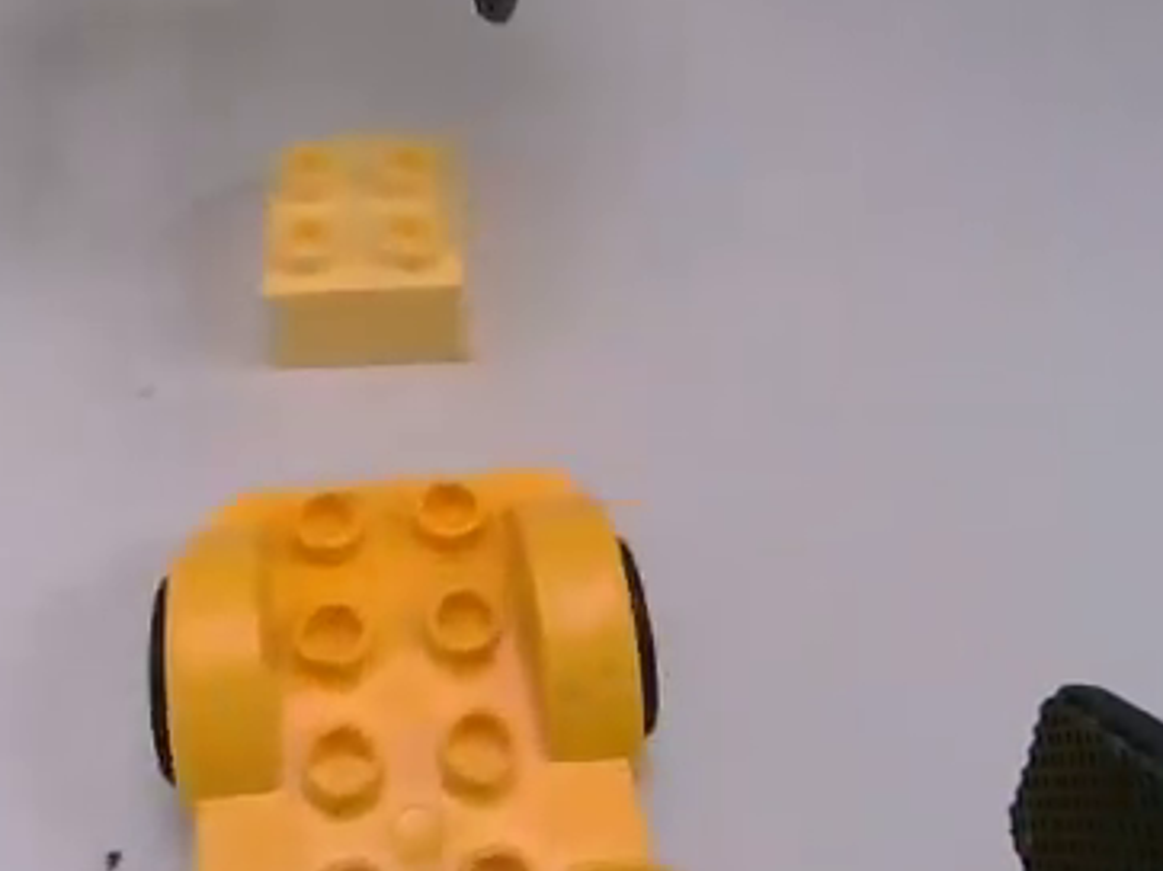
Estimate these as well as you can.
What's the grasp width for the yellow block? Around 1.3 in
